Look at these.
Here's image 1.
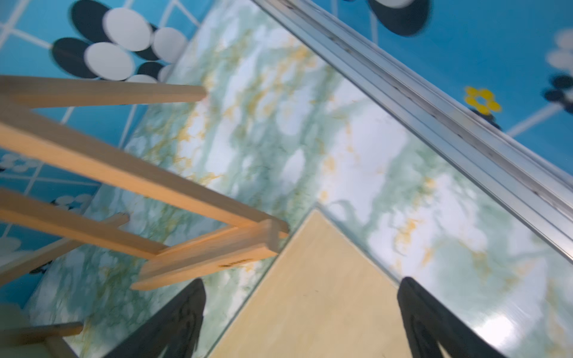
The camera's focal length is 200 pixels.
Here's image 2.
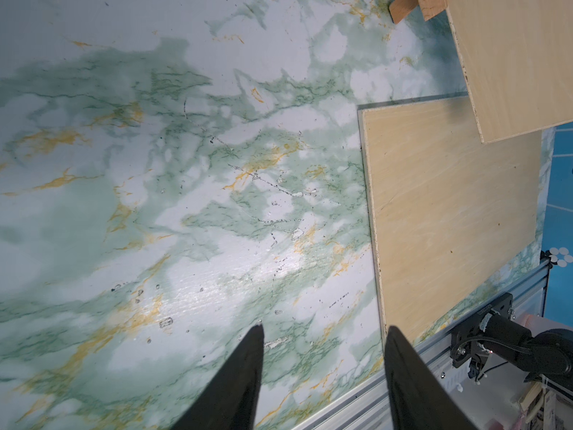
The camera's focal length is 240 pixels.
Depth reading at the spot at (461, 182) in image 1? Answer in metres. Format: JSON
{"value_m": 0.18}
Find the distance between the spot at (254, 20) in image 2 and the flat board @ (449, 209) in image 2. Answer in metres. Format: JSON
{"value_m": 0.33}
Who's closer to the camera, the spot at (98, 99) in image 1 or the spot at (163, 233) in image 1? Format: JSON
{"value": "spot at (98, 99) in image 1"}
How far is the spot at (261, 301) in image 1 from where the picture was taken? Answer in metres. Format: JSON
{"value_m": 0.22}
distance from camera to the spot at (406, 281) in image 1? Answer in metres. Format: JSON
{"value_m": 0.10}
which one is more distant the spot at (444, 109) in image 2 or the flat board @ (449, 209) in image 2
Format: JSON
{"value": "flat board @ (449, 209) in image 2"}
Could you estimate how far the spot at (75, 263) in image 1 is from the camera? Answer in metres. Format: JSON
{"value_m": 0.37}
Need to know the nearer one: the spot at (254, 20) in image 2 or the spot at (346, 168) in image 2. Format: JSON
{"value": "spot at (254, 20) in image 2"}
